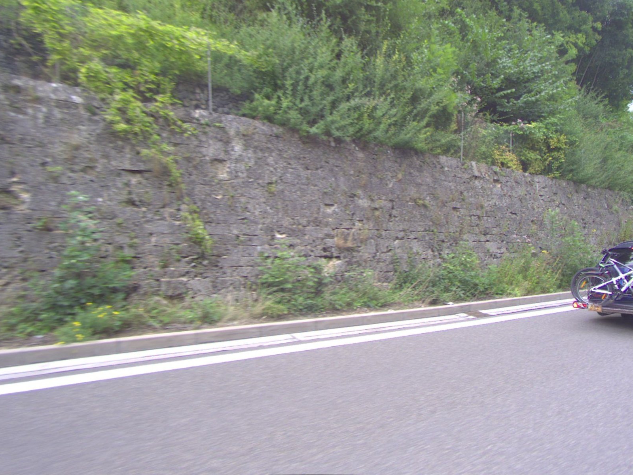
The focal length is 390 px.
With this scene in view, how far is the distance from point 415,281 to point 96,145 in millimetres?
6852

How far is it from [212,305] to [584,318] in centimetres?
585

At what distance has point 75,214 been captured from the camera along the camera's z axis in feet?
18.5

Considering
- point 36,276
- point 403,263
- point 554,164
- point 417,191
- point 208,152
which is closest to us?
point 36,276

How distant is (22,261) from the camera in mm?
5575

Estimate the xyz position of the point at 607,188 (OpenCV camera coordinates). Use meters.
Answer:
(13.13, -2.11, 17.55)

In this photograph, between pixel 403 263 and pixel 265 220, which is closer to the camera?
pixel 265 220

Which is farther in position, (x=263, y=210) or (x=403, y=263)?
(x=403, y=263)

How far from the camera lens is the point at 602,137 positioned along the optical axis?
57.0 feet

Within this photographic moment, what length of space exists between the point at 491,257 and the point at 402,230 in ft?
10.6

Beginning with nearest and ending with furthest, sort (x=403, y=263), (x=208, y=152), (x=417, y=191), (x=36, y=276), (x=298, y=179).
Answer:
(x=36, y=276) < (x=208, y=152) < (x=298, y=179) < (x=403, y=263) < (x=417, y=191)

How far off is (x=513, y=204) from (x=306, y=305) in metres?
8.78

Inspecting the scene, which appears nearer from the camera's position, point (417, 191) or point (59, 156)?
point (59, 156)

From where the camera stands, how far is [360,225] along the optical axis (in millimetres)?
8817

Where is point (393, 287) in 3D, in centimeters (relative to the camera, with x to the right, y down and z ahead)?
(174, 108, 881)

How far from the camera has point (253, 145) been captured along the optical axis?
26.4 ft

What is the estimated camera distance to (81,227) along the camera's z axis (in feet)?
18.3

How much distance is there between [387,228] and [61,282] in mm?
6630

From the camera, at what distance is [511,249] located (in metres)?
11.9

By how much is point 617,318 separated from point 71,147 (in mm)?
8857

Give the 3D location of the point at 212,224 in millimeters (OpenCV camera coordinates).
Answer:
(-1909, -227, 7161)

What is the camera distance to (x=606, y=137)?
17.2 m

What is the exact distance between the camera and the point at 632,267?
19.4ft
